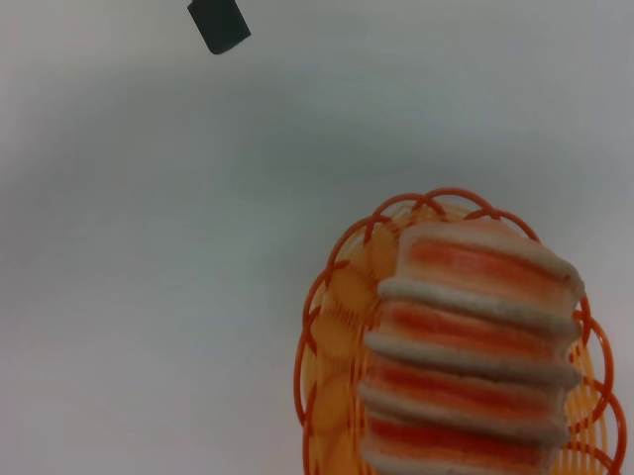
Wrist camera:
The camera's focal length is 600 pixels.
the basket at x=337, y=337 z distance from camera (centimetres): 27
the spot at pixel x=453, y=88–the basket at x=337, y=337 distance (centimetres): 17
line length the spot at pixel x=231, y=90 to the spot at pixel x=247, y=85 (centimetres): 1
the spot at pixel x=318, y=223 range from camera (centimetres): 31
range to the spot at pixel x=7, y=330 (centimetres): 28
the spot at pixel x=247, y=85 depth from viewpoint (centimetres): 34
